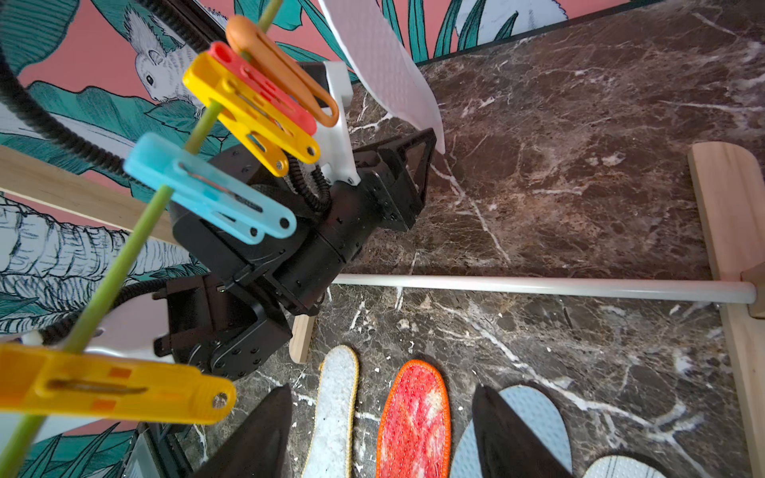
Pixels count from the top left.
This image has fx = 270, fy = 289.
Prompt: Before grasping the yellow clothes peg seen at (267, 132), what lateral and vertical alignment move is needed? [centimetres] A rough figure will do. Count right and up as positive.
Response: -5, 8

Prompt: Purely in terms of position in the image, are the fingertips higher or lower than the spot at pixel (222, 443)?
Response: higher

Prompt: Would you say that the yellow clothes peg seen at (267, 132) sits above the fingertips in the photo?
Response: yes

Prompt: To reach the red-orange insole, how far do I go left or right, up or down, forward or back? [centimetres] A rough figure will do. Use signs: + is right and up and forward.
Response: 4, -18, 10

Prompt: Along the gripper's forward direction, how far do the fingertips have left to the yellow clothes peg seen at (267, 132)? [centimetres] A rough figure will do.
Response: 6

